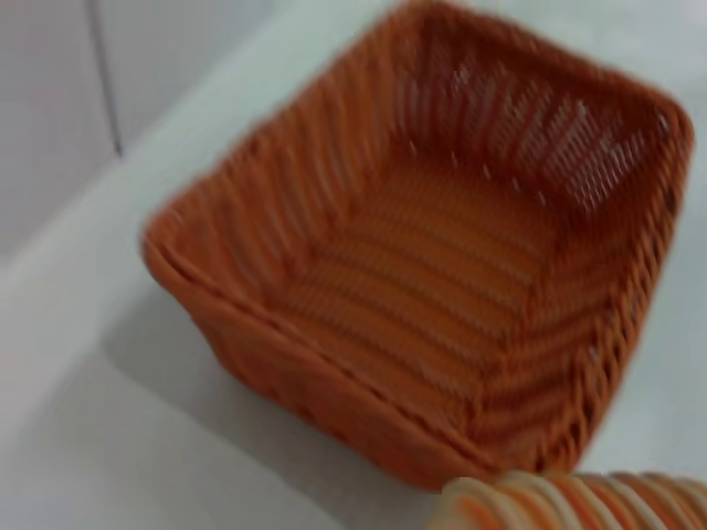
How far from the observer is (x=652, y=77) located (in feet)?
1.90

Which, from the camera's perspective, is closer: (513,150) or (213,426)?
(213,426)

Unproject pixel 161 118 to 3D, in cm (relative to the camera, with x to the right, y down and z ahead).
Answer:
(-12.7, -10.3, 46.8)

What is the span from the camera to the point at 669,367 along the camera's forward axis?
0.39 metres

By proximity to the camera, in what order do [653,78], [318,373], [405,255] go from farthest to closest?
[653,78], [405,255], [318,373]

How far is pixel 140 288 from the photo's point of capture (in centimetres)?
38.1

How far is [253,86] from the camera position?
0.51m

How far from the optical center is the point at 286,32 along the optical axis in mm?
556

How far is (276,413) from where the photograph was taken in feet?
1.12

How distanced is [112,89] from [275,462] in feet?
0.79

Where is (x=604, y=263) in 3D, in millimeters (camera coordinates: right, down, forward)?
(137, -2, 358)

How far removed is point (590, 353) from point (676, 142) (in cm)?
15.9

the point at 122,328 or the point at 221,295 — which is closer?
the point at 221,295

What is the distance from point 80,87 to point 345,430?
0.24 m

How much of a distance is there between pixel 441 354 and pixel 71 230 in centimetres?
22.8

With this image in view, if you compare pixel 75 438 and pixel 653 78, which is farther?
pixel 653 78

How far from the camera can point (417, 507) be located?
0.32 meters

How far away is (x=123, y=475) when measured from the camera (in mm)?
315

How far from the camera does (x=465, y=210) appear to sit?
0.43m

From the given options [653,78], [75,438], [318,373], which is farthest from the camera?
[653,78]

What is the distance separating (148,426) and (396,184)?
0.21m

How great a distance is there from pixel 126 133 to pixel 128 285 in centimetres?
11.3

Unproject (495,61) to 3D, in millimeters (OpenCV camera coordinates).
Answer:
(93, -129, 423)
